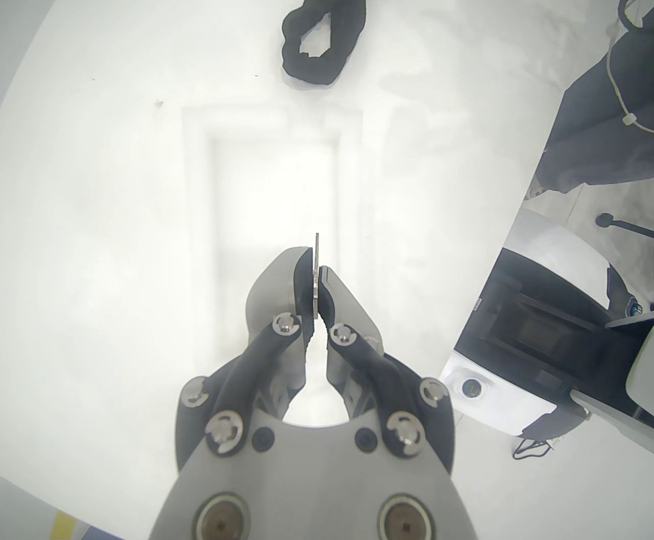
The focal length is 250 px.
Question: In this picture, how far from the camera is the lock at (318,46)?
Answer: 25.4cm

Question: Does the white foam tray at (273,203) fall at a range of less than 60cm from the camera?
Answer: yes

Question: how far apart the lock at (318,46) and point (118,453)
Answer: 52.0cm

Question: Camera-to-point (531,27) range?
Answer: 26.7cm

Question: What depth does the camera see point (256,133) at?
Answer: 25.7cm

